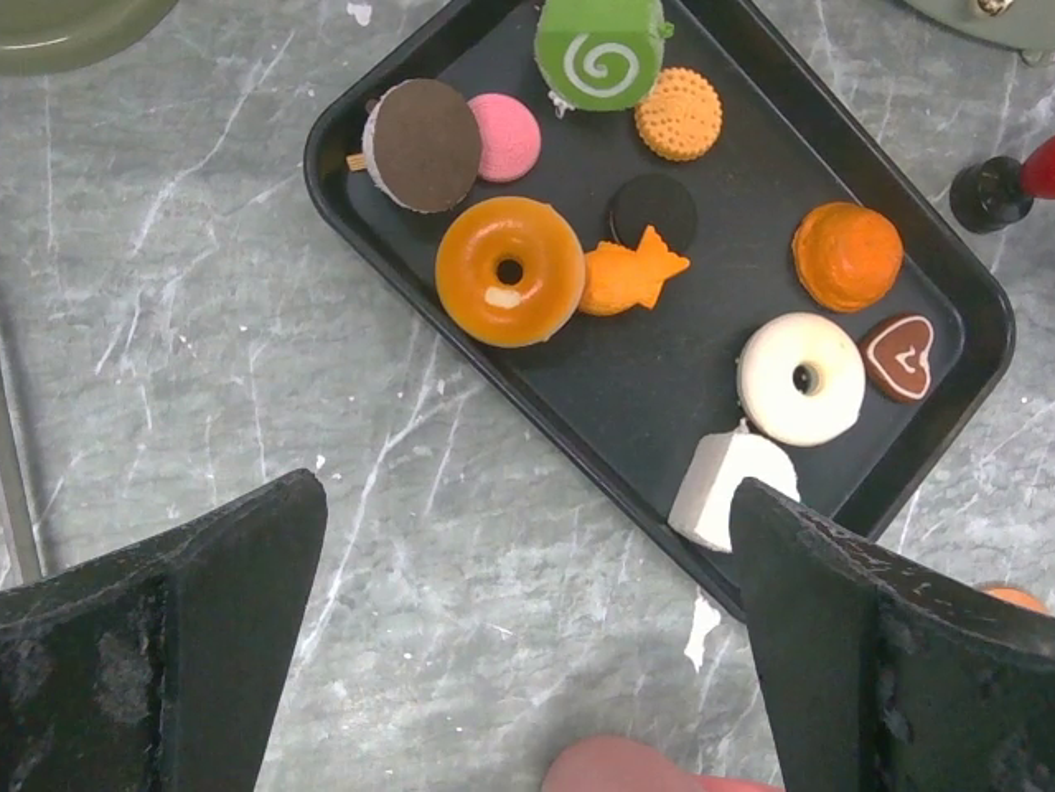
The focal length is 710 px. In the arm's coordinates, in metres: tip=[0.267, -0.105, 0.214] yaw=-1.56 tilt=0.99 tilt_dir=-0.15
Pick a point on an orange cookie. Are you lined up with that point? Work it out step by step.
Orange cookie: pixel (679, 111)
Spot straight below the gripper: (443, 470)
Offset right in the image ≈ 0.116 m
Offset up in the image ≈ 0.188 m
Image right, in the arm's axes = (cos(yaw), sin(yaw)) = (cos(-1.56), sin(-1.56)) = (0.011, -1.000)
Image up, in the arm's axes = (-sin(yaw), cos(yaw)) = (1.000, 0.011)
Move = offset right × image right + offset up × image up = 0.116 × (0.011, -1.000) + 0.188 × (1.000, 0.011) = (0.189, -0.114) m
Goal = tip + move = (0.267, -0.105) + (0.189, -0.114) = (0.456, -0.219) m
Distance to move = √(0.189² + (-0.114)²) = 0.221 m
Lined up (within 0.02 m)? 0.221 ≥ 0.02, so no
